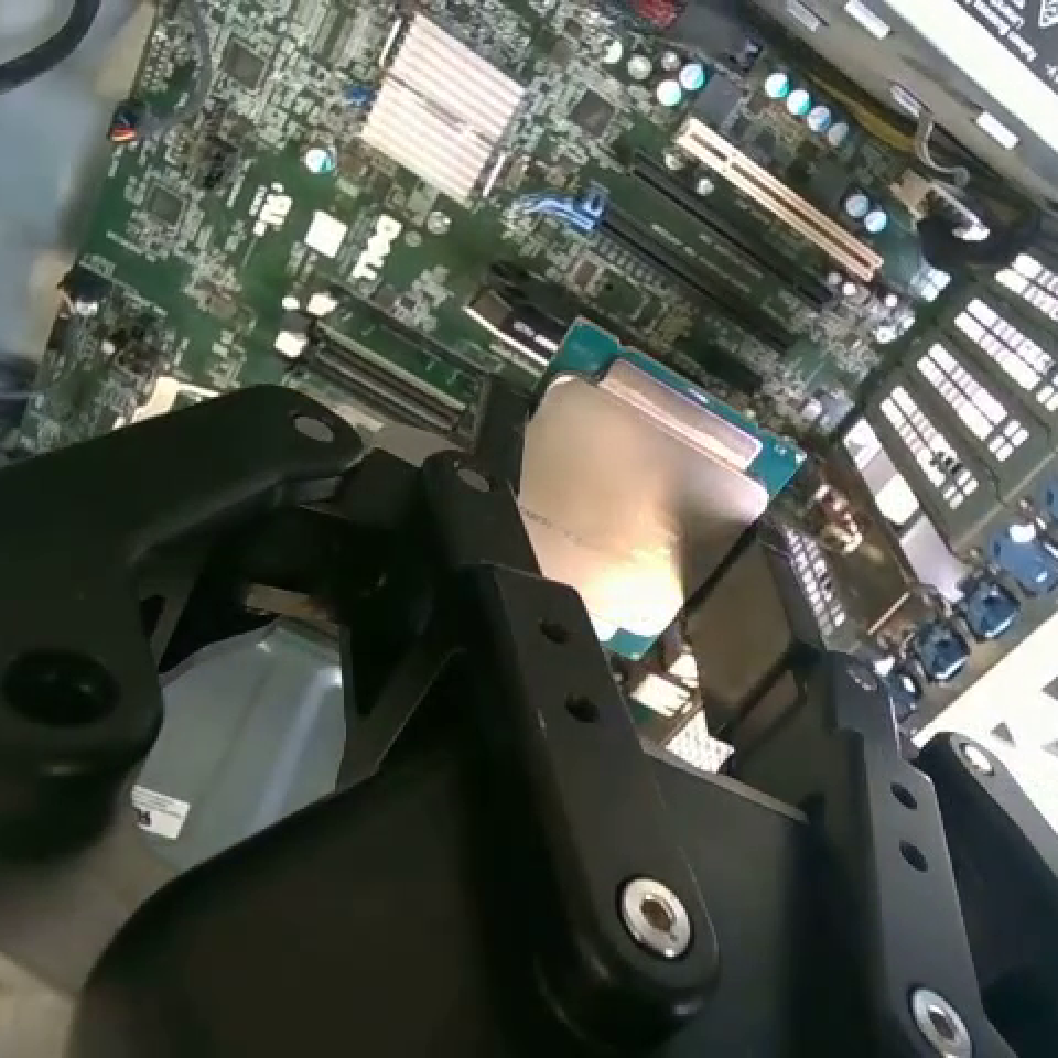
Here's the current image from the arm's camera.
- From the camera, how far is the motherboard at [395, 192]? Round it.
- Approximately 31 centimetres.
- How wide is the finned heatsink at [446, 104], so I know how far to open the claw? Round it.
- The finned heatsink at [446, 104]: about 4 centimetres.
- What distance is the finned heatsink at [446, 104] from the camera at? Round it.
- Depth: 29 centimetres.
